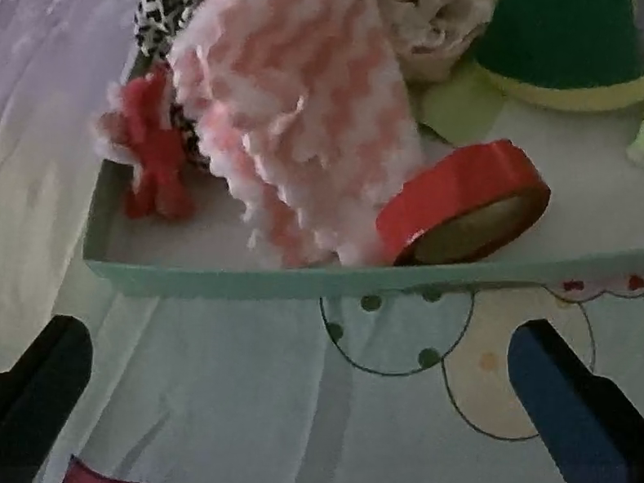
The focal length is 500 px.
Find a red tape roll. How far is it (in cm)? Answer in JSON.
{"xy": [463, 201], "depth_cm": 13.5}
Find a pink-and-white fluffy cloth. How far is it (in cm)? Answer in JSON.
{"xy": [287, 78], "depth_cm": 15.0}
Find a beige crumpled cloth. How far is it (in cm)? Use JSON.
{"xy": [430, 9], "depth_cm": 20.7}
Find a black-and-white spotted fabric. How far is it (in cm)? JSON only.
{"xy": [161, 9], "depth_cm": 20.7}
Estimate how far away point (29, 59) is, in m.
0.28
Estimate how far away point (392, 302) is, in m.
0.17
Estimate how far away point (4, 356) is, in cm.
17.4
